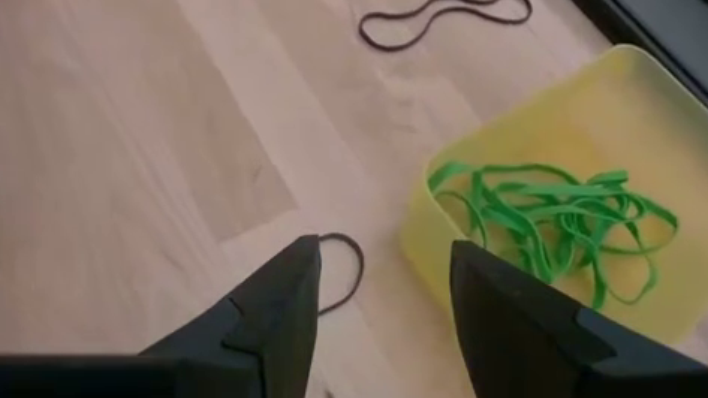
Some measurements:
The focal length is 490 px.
Q: The shallow yellow plastic basket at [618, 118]: how far in front of the fingers, along the direction the hand points, in inches?
A: 8.7 inches
Q: In which direction and by how much should the end effector translate sideways to align with the shallow yellow plastic basket, in inches?
A: 6.8 inches right
